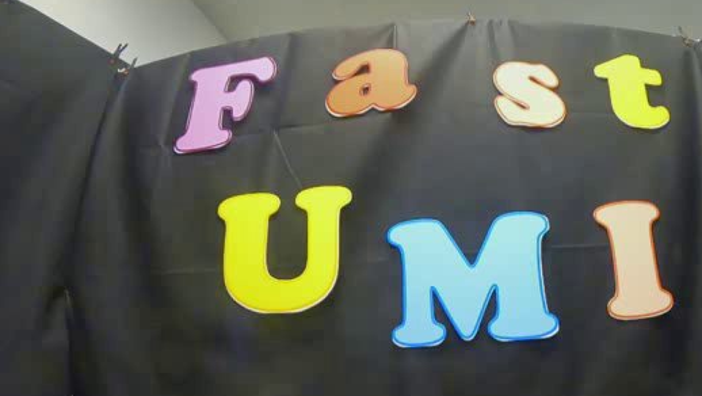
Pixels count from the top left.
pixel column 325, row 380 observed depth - 849 millimetres
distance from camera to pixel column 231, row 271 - 984 millimetres
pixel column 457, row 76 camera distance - 1082 millimetres
